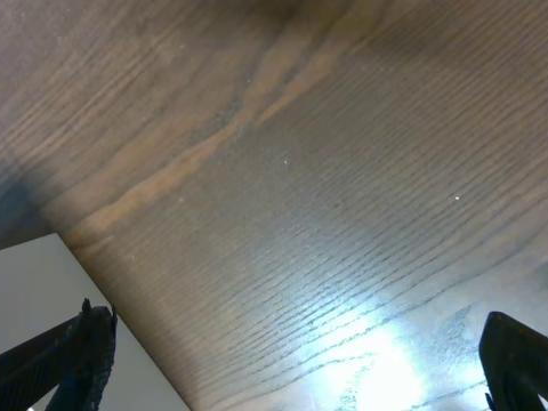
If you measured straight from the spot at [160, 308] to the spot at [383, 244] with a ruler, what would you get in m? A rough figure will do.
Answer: roughly 0.17 m
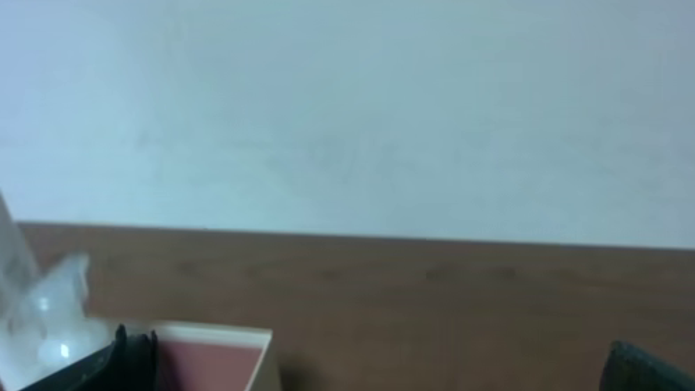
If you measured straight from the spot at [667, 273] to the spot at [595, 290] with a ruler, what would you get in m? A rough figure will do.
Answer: roughly 0.11 m
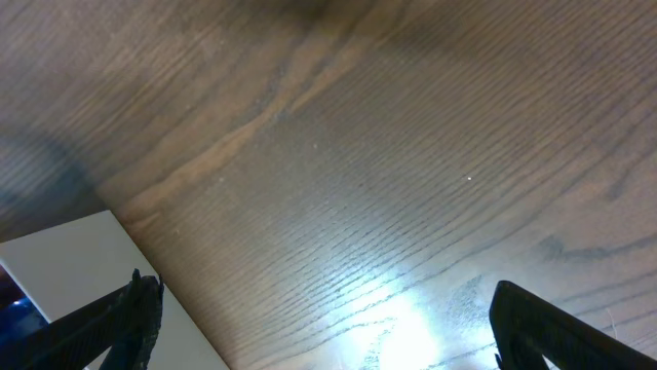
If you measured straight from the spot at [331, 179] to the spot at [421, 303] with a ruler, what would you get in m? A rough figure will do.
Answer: roughly 0.12 m
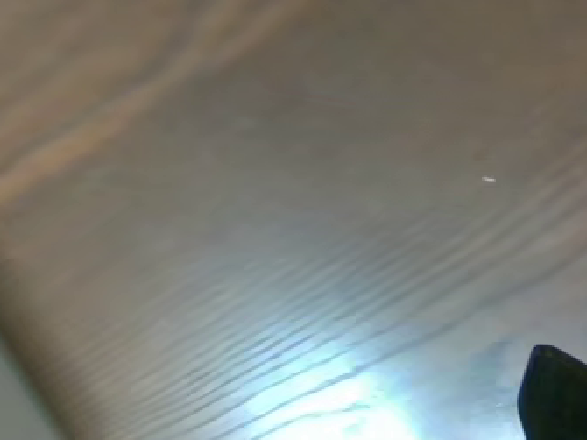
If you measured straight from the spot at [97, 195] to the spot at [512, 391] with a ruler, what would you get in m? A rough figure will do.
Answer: roughly 0.22 m
